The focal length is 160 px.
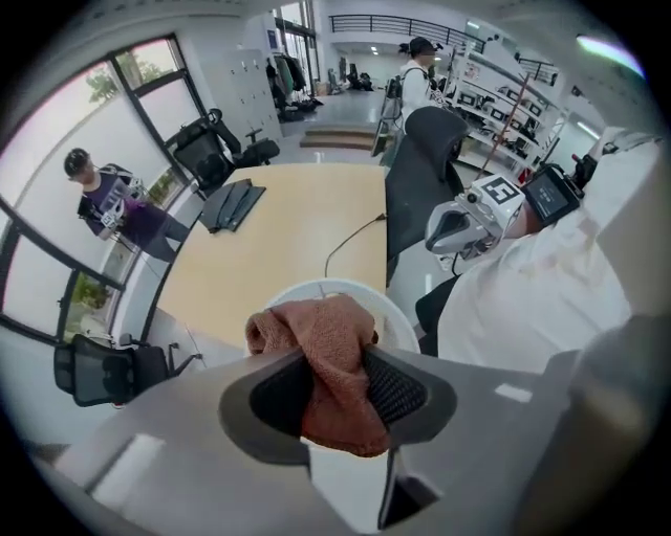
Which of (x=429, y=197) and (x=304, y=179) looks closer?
(x=429, y=197)

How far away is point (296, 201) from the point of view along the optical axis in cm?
70.0

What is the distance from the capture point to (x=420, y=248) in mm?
1419

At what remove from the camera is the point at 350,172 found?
0.782 metres

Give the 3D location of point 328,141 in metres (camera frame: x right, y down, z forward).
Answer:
(-0.120, -2.222, 2.385)

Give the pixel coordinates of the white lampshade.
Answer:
(395, 315)

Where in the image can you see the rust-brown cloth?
(328, 333)

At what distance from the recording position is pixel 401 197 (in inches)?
24.17

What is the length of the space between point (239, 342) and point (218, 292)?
21.8cm

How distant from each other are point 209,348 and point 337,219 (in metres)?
1.592

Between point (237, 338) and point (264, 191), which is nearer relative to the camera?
point (237, 338)

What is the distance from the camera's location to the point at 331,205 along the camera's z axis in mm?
671

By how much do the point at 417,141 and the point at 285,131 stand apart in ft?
11.993

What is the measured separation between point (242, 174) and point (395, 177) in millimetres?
943

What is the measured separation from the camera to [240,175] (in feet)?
2.862

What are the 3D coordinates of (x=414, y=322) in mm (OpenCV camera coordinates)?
(621, 446, 1125)

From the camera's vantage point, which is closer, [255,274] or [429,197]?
[429,197]

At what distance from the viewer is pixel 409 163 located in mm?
546

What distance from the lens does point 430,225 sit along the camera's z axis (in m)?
0.226
